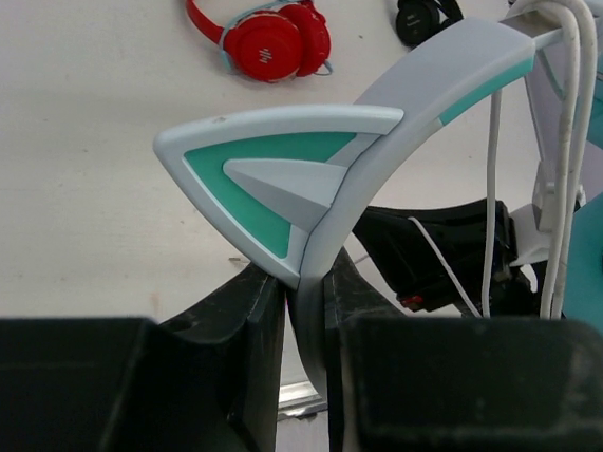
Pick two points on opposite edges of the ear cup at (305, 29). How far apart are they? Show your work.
Physical size ≈ 8.0 cm
Edges: (298, 4), (317, 69)
Apparent size = √((317 - 298)² + (69 - 4)²) = 68 px
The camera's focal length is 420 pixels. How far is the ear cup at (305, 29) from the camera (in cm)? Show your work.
Distance from the camera = focal length · physical size / apparent size = 420 · 8.0 / 68 = 49.4 cm
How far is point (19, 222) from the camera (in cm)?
39.0
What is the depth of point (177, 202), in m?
0.461
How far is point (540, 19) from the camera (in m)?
0.093
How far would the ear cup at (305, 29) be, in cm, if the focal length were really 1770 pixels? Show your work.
Distance from the camera = focal length · physical size / apparent size = 1770 · 8.0 / 68 = 208.2 cm
